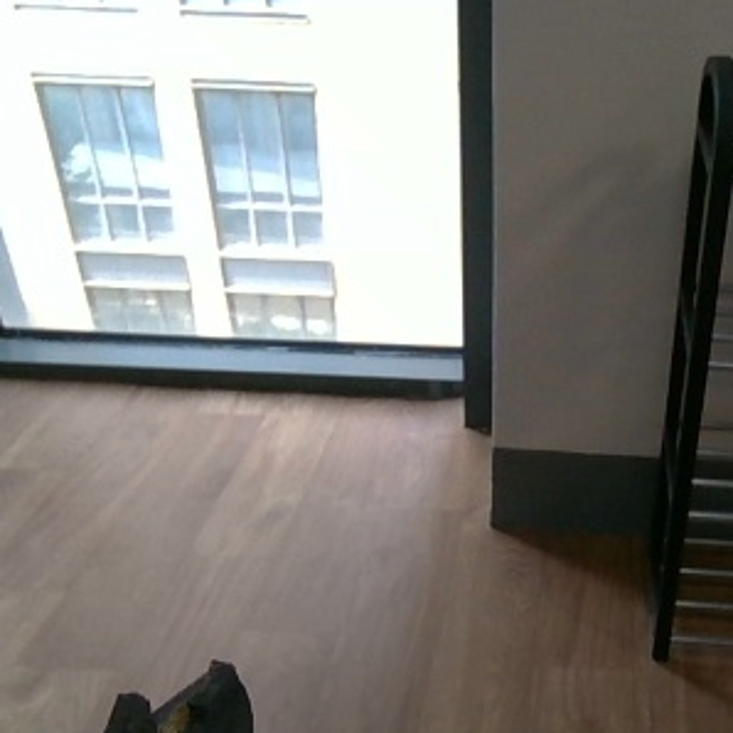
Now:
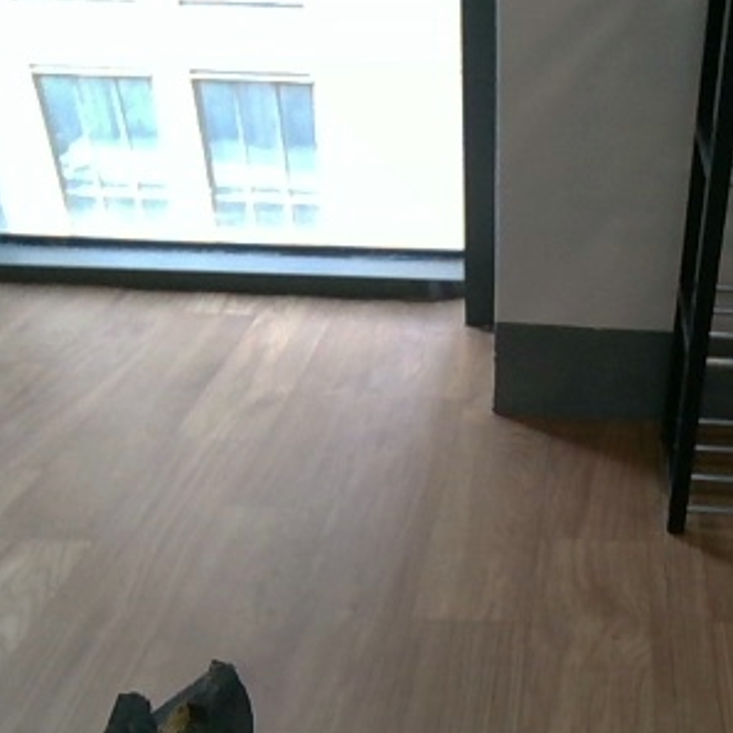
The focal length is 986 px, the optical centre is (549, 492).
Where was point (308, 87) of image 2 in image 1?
[310, 96]
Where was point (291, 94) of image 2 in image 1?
[292, 102]
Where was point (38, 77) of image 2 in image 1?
[40, 86]
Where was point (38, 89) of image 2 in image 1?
[40, 98]
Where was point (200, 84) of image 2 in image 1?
[201, 93]
